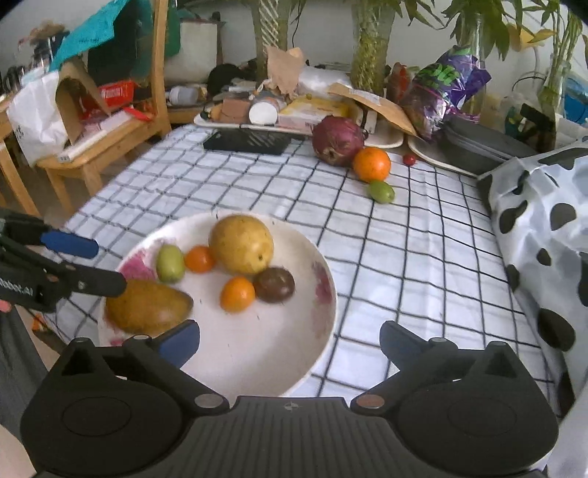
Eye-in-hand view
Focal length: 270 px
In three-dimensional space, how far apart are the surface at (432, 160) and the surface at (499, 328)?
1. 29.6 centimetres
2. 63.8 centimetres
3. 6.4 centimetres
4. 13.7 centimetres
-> 1
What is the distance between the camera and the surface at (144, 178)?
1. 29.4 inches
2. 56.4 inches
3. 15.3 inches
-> 3
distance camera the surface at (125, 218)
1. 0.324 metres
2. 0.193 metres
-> 1
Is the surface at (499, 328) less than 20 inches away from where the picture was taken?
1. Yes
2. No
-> 1
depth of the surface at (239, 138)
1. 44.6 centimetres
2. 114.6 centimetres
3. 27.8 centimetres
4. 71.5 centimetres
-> 1
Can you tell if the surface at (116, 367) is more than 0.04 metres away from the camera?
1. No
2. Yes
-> 2
